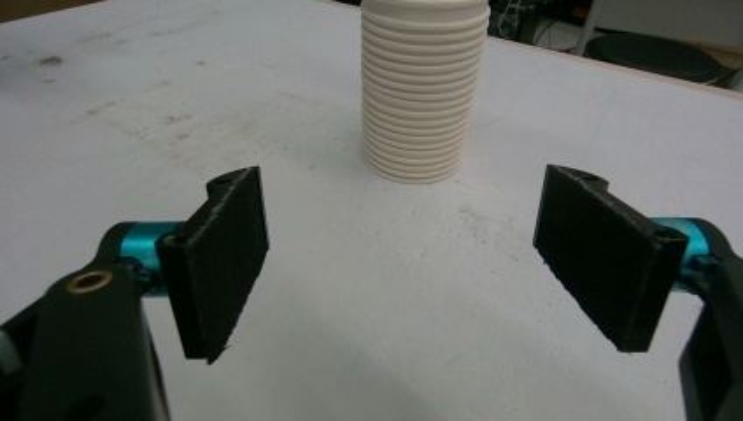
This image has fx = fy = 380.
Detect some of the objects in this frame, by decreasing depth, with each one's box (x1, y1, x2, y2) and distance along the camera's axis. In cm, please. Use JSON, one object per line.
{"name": "black round stool", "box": [585, 33, 724, 84], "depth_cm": 97.4}
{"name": "white ribbed cup", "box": [361, 0, 489, 182], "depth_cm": 19.9}

